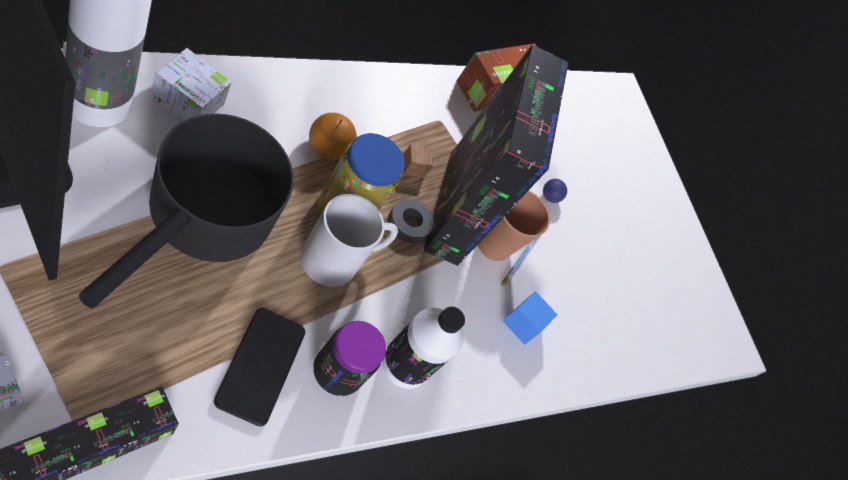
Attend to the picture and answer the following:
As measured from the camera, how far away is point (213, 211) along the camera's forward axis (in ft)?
3.695

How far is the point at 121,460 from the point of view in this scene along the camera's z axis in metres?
0.939

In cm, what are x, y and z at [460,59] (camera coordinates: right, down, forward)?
(12.3, -60.8, 285.1)

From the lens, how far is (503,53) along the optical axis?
1.397 metres

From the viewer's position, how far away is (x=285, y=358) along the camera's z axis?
3.485ft

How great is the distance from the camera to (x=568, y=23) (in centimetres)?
317.5

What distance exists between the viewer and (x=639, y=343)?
1314 mm

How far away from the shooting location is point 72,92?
2.066 ft

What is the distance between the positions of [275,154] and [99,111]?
0.759ft

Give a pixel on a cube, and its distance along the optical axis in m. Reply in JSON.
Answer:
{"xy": [530, 318], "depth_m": 1.195}

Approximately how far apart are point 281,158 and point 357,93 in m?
0.264

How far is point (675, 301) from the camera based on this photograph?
54.59 inches

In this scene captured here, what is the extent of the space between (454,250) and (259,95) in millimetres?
370

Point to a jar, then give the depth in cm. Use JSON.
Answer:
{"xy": [349, 358], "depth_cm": 100.2}

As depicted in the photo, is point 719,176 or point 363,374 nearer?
point 363,374

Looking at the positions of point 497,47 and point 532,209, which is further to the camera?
point 497,47

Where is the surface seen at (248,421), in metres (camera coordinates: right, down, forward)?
(-0.210, 0.217, 1.011)

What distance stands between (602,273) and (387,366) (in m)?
0.429
